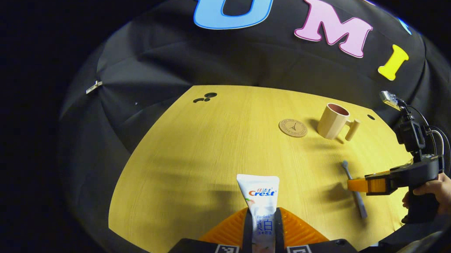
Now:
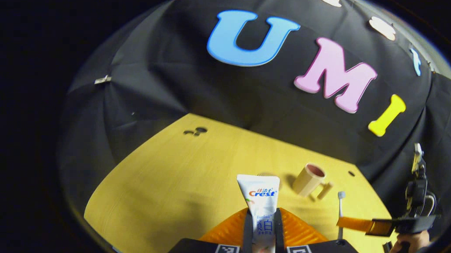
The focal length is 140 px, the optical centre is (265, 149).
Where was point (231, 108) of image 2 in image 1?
[235, 69]
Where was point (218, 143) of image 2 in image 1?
[231, 103]
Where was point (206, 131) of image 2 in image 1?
[215, 95]
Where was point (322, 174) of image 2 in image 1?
[345, 113]
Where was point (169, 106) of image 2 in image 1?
[171, 85]
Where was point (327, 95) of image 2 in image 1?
[330, 43]
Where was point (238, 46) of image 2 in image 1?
[227, 14]
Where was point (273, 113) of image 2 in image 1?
[280, 65]
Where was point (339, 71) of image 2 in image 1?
[335, 22]
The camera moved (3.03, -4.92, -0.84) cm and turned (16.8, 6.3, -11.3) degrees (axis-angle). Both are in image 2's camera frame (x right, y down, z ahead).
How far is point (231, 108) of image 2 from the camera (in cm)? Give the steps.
Match in image 1: (235, 69)
Lens distortion: too large to triangulate
Estimated depth: about 60.7 cm
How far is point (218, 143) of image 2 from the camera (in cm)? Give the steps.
Match in image 1: (231, 103)
Lens distortion: too large to triangulate
Estimated depth: about 52.9 cm
